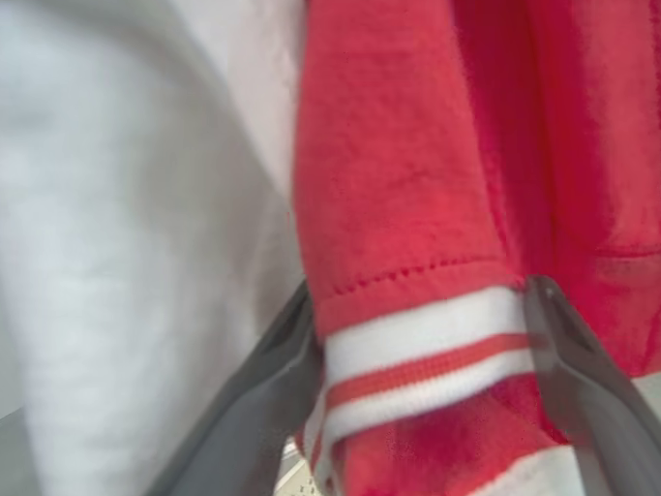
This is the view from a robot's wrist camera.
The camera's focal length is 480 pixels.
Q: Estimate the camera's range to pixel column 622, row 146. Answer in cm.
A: 9.9
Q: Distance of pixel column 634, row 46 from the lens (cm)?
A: 9.5
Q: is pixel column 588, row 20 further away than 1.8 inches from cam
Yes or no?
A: Yes.
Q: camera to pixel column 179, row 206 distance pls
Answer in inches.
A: 4.3
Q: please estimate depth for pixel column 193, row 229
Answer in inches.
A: 4.4
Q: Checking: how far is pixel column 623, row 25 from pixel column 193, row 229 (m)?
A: 0.105
